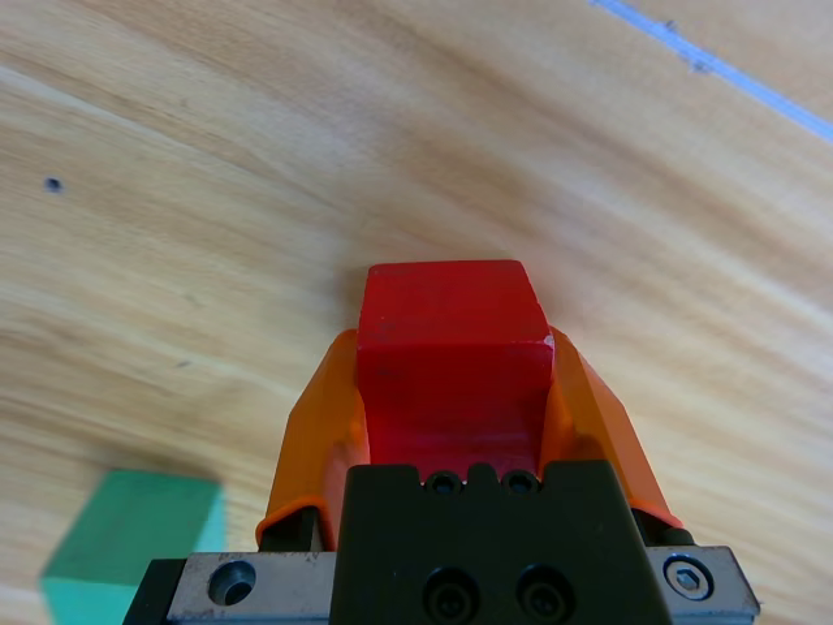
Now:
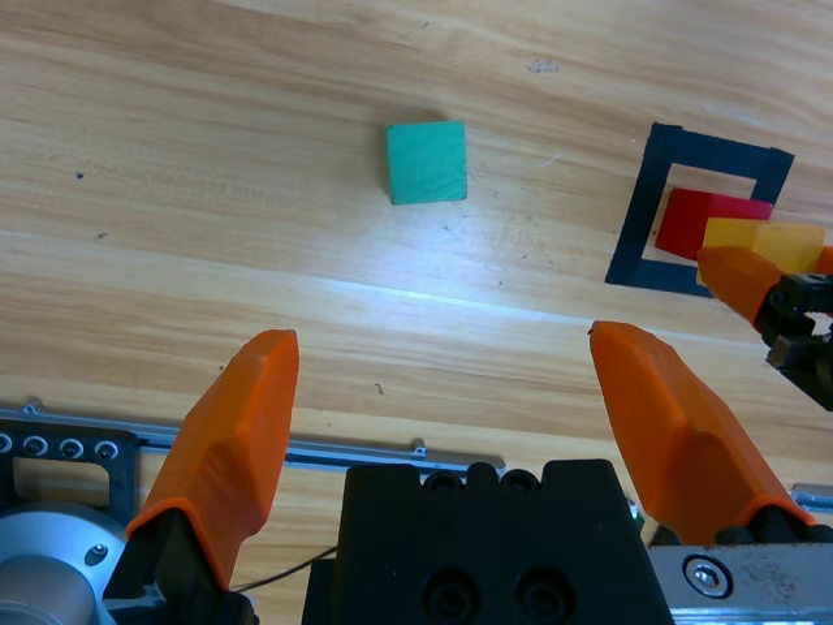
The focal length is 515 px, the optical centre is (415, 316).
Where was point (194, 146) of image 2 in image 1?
out of view
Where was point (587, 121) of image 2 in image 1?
hidden
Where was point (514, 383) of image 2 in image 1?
out of view
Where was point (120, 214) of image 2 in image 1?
out of view
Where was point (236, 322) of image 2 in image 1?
out of view
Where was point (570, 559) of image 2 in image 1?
on the gripper
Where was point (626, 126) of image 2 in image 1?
hidden
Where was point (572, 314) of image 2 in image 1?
out of view
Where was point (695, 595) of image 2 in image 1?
on the gripper
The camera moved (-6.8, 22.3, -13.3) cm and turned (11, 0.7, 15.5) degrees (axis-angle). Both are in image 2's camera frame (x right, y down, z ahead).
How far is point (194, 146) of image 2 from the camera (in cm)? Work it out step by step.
In image 1: out of view, so can't triangulate
Depth by eye: about 28.7 cm
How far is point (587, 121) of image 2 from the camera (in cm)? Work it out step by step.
In image 1: hidden, so can't triangulate
Depth by eye: about 30.7 cm
